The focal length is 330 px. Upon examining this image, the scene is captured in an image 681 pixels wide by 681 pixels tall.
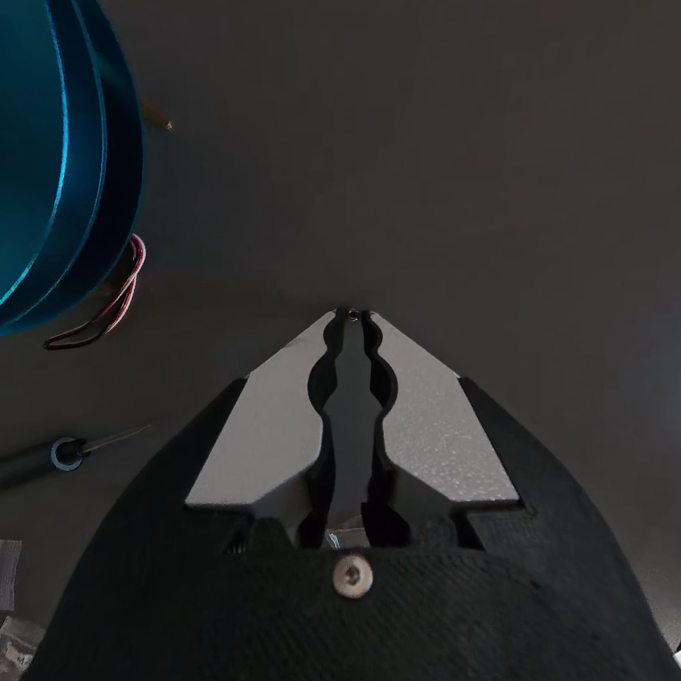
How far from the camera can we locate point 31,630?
18.9 centimetres

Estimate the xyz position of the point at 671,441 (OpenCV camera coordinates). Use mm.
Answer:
(178, 53, 168)

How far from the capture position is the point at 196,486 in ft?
0.226

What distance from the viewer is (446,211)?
0.476 feet

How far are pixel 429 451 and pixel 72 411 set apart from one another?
17.1cm

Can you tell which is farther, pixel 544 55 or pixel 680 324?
pixel 680 324

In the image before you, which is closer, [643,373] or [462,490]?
[462,490]

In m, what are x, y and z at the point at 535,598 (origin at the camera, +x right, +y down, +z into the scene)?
(0.028, 0.037, 0.046)

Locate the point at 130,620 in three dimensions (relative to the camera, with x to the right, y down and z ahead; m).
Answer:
(-0.029, 0.038, 0.048)

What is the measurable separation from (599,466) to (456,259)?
0.138 m

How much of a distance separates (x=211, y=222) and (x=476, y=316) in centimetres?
12.6

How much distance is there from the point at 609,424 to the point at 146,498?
0.671 ft

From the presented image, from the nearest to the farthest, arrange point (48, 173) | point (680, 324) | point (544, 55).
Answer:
point (48, 173)
point (544, 55)
point (680, 324)

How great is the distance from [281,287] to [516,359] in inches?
4.63

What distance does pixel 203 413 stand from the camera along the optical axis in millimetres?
86

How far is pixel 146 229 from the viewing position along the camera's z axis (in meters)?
0.147

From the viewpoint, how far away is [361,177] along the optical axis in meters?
0.142

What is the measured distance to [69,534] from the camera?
0.178 metres

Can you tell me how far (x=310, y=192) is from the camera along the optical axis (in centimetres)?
14.4

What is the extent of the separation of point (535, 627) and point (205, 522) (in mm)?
55

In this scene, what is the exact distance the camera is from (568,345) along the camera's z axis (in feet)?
0.517

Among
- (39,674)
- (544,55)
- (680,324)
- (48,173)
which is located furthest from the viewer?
(680,324)

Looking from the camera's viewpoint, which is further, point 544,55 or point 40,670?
point 544,55
